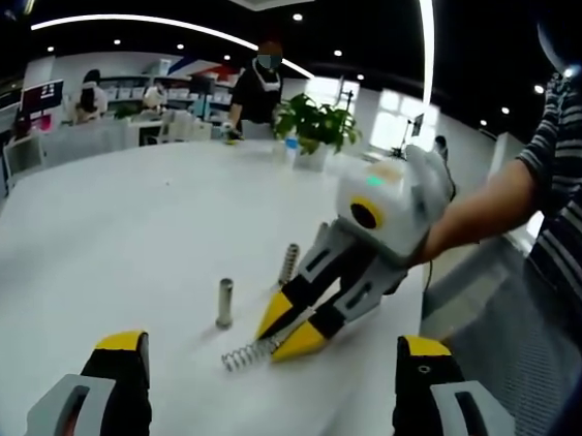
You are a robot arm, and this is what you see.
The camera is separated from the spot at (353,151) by 4626 millimeters.
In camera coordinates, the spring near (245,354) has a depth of 164 millimeters.
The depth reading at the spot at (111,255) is 222 millimeters.
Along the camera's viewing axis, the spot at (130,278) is 203 millimeters out.
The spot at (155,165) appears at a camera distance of 609 millimeters.
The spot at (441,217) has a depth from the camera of 129 millimeters.
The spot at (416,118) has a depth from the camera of 2610 millimeters.
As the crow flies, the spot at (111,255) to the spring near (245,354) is 226 millimeters.
